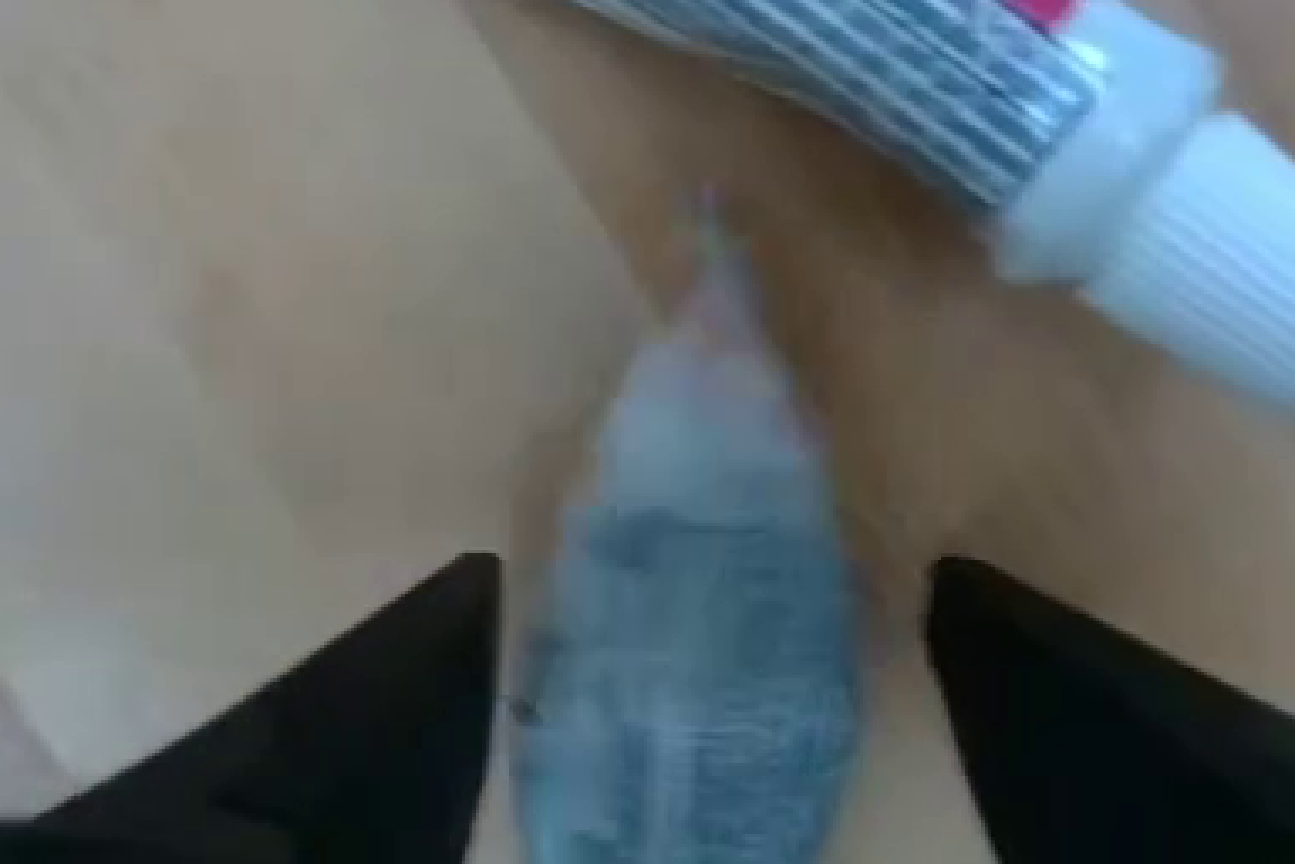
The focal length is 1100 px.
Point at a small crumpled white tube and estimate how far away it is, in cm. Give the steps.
Position in the image: (682, 653)
Edges: (531, 612), (861, 612)
Apparent size = 861 - 531 = 330 px
True size ≈ 3.1 cm
Depth = focal length × true size / apparent size = 1100 × 3.1 / 330 = 10.3 cm
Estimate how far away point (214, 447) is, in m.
0.114
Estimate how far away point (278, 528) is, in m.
0.115
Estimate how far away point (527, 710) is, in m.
0.100
